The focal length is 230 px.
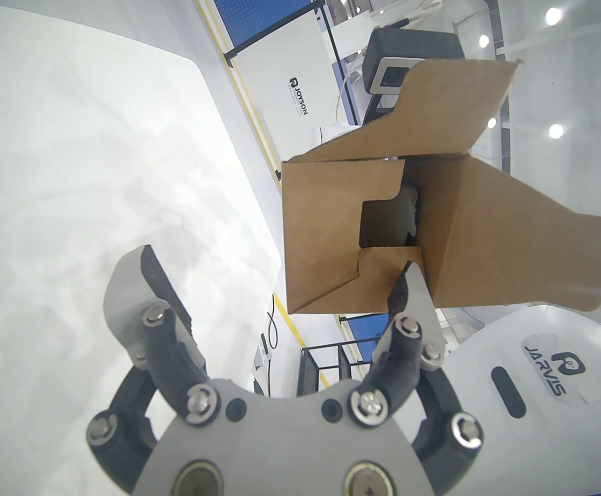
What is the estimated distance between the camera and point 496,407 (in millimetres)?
270

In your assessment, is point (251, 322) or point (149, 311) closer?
point (149, 311)

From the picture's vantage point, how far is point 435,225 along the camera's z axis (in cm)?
11.1

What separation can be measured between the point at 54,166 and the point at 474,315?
0.730 metres

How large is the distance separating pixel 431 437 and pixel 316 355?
103.27 inches

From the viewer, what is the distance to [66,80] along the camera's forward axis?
0.745ft

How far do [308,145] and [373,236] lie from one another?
2.959 meters

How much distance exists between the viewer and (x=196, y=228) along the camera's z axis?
39.2 cm

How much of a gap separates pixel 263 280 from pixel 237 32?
9.781 feet

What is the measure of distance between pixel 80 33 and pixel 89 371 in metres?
0.402

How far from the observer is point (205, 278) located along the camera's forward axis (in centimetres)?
38.6

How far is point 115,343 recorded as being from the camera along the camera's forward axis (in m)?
0.223

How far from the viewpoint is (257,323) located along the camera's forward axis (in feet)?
1.706

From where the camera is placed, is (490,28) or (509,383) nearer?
(509,383)

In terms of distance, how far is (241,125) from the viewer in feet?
7.915

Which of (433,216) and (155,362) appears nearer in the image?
(155,362)

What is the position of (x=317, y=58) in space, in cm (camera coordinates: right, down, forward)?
(32.1, -203.4, 227.5)

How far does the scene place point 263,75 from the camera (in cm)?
245.1

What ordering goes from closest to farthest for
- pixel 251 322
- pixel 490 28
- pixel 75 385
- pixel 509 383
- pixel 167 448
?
pixel 167 448 → pixel 75 385 → pixel 509 383 → pixel 251 322 → pixel 490 28

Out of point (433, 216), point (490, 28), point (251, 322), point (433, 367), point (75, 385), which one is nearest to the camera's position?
point (433, 367)

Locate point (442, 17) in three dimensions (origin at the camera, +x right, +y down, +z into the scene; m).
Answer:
(2.870, -4.352, 3.694)

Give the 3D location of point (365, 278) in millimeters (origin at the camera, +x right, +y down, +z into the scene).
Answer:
(42, 14, 121)

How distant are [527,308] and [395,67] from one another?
44.0 centimetres
